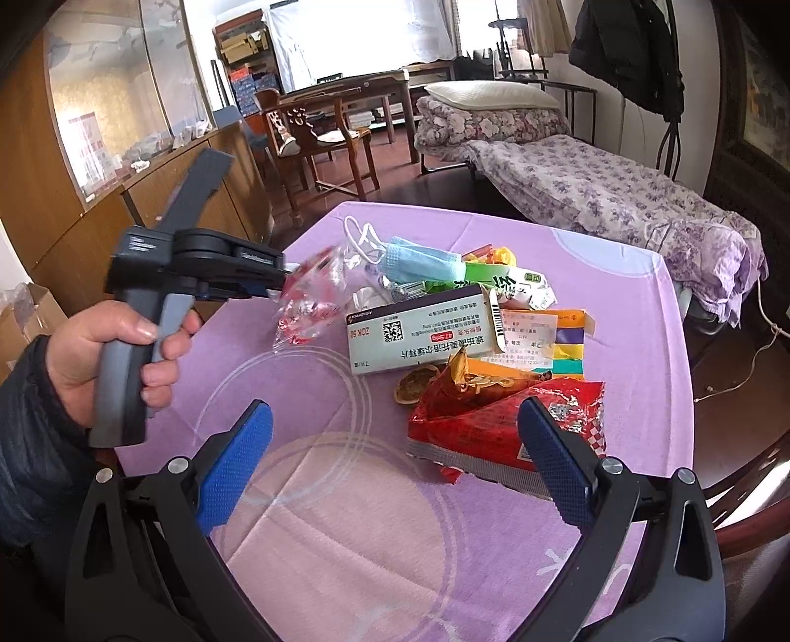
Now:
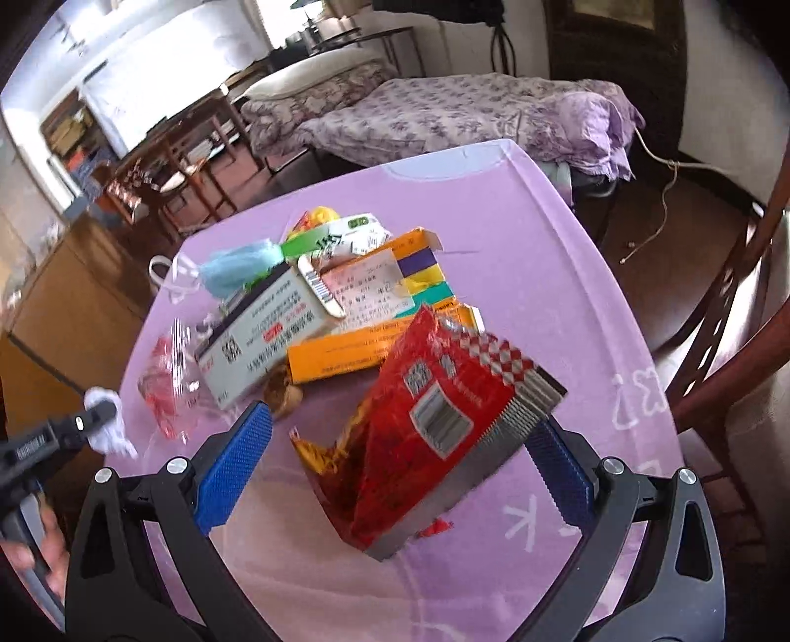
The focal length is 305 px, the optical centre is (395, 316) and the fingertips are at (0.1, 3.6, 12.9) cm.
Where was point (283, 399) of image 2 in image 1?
[423, 392]
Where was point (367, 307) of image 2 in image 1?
[517, 352]
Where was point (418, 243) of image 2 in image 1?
[578, 321]
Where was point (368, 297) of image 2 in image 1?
[522, 345]
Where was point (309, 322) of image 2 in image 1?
[477, 344]
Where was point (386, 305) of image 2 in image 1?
[532, 357]
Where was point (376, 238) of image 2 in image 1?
[547, 300]
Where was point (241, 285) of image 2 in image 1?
[420, 280]
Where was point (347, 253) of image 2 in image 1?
[524, 302]
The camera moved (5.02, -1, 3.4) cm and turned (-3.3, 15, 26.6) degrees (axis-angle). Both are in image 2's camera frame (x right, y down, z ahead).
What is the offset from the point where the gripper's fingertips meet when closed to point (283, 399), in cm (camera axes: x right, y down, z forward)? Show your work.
Match in image 1: (423, 392)
Lens distortion: too large to triangulate
Depth ≈ 15.9 cm
Right of the camera ≈ -6.3 cm
Down from the camera ≈ 4.7 cm
Offset = (right, down, depth) - fingertips = (-6.3, 4.7, 15.9) - (0.1, 3.6, 12.9) = (-6.4, 1.1, 3.0) cm
Between the fingers? no
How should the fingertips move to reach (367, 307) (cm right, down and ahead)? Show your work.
Match in image 1: (517, 352)
Lens distortion: too large to triangulate
Depth ≈ 18.6 cm
Right of the camera = (x - centre x) · depth / focal length = (367 - 395) · 18.6 / 305 = -1.7 cm
Down from the camera = (y - centre y) · depth / focal length = (307 - 316) · 18.6 / 305 = -0.5 cm
Offset = (right, down, depth) - fingertips = (-1.7, -0.5, 18.6) - (0.1, 3.6, 12.9) = (-1.8, -4.1, 5.7) cm
Between the fingers? no
